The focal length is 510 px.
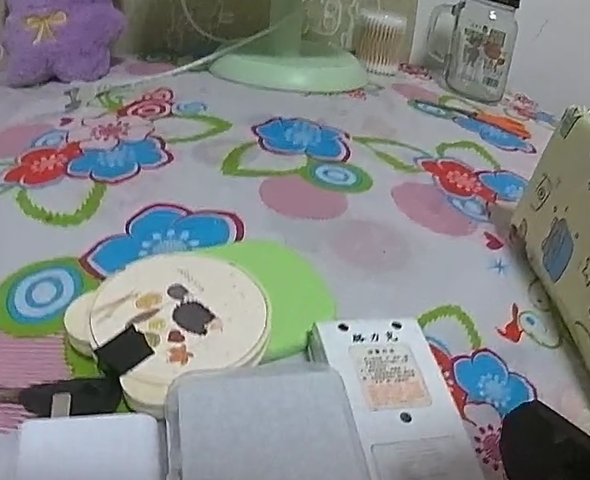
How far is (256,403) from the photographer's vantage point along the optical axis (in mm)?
148

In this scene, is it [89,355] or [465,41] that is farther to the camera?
[465,41]

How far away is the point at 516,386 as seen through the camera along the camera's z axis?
8.27 inches

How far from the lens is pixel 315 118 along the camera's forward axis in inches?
17.22

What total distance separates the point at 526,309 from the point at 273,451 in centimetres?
18.1

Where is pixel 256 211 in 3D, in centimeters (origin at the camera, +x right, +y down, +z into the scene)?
(-2.1, -1.6, 29.5)

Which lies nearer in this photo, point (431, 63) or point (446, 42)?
point (446, 42)

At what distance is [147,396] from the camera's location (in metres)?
0.163

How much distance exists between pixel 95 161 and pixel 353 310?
0.211 m

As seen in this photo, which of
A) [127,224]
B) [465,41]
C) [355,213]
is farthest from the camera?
[465,41]

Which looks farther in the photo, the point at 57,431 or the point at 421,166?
the point at 421,166

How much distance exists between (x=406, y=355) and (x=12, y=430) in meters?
0.150

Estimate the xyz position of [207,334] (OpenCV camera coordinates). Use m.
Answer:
(-0.033, 0.035, 0.188)

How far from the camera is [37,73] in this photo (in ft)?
1.584

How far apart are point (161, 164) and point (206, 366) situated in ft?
0.645

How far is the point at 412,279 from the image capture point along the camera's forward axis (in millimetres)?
262

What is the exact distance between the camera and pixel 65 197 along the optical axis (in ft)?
0.964

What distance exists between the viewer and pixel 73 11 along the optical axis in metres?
0.463

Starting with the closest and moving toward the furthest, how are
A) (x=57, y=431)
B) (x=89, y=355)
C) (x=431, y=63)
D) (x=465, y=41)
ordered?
(x=57, y=431) < (x=89, y=355) < (x=465, y=41) < (x=431, y=63)

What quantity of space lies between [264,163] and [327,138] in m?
0.076

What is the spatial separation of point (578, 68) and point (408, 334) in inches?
30.81

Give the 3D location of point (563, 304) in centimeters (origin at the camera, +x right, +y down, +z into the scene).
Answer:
(14.5, 2.5, 24.9)

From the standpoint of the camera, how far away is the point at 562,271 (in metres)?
0.253
